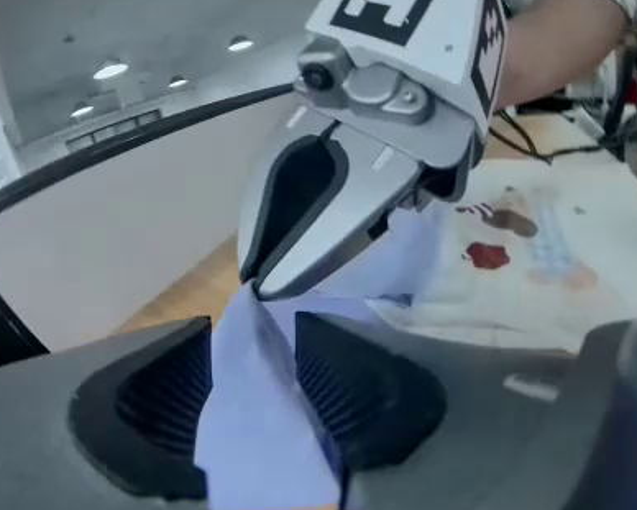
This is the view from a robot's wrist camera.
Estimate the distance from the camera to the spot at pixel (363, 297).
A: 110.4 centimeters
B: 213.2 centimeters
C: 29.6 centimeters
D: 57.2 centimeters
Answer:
C
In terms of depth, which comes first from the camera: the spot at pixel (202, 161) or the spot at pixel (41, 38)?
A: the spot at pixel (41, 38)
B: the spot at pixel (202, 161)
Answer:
B
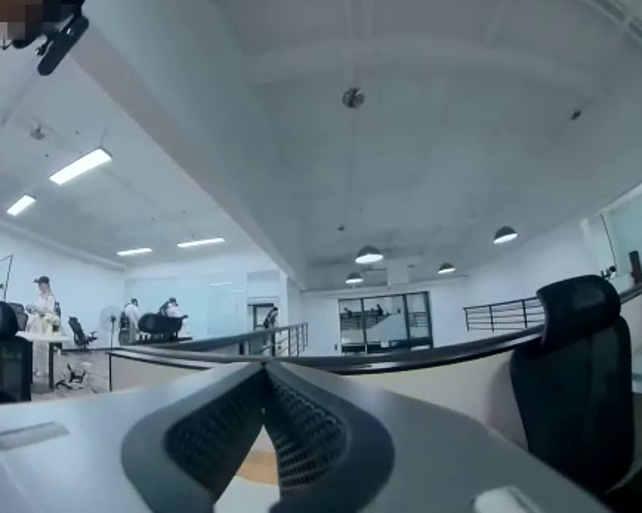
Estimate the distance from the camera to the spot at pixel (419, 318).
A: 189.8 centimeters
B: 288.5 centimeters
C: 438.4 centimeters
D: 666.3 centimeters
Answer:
D
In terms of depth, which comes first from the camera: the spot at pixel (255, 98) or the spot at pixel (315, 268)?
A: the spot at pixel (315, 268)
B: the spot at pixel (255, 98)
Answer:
B
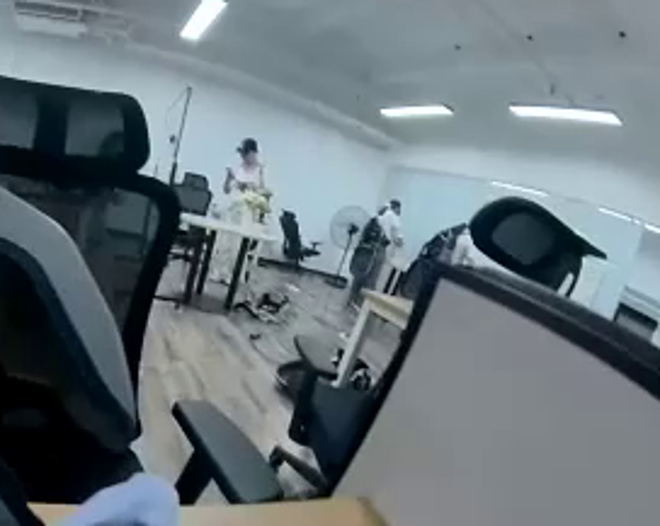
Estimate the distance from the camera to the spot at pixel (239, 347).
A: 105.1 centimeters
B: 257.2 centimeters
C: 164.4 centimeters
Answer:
B
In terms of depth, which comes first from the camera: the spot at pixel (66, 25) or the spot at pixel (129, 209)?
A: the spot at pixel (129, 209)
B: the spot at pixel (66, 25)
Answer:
A
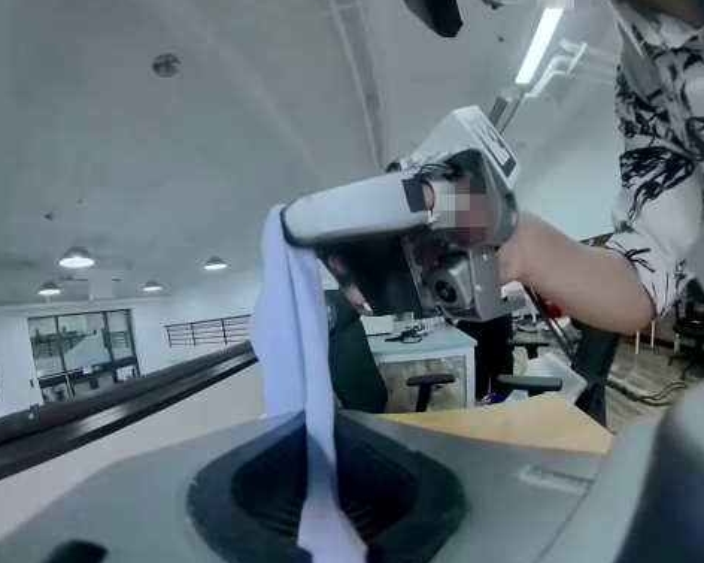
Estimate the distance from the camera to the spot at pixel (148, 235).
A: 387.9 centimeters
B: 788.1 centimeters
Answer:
A
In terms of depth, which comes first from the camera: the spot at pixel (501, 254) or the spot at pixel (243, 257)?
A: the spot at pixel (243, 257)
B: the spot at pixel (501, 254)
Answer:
B
